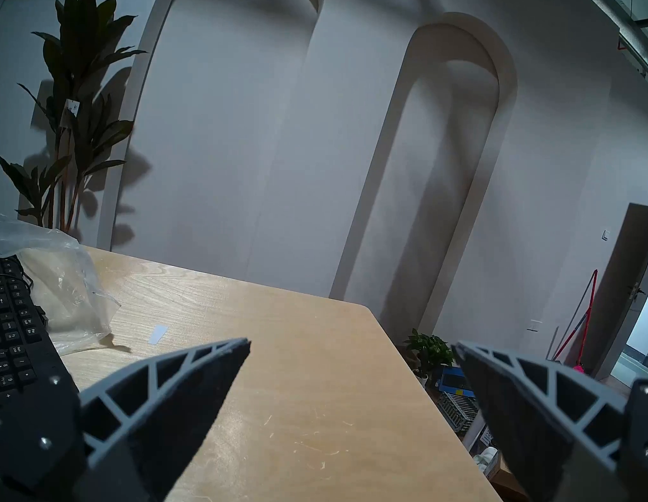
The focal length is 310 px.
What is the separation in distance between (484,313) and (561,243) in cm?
81.5

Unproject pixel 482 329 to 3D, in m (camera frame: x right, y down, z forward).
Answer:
(1.162, 0.583, 2.149)

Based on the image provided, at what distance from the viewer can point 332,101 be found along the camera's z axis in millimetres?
1587

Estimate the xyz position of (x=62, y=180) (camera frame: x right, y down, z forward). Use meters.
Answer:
(-1.255, -0.336, 1.365)

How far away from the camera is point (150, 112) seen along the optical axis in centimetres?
161.3

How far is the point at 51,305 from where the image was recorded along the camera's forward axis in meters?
0.357

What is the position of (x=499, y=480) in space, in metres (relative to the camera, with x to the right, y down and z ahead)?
(0.630, 0.846, 0.956)

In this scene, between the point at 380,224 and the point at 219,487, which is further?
the point at 380,224

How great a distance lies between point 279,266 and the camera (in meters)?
1.774

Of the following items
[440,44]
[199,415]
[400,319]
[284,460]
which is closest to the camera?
[199,415]

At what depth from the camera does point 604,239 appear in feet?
7.993

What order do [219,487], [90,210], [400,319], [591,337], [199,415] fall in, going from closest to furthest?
[199,415], [219,487], [90,210], [400,319], [591,337]

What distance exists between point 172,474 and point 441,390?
1.978 metres

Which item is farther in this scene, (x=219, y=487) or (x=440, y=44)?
(x=440, y=44)

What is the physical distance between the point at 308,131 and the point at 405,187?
73.7 cm

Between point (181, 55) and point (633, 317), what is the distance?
167.92 inches

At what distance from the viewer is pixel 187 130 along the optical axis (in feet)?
5.481

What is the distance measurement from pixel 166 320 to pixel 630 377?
4749mm

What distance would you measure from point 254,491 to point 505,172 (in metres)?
2.153

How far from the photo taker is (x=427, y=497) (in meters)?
0.254

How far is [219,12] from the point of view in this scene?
5.028ft

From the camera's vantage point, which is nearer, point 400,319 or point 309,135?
point 309,135

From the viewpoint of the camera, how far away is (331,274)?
183.8 centimetres
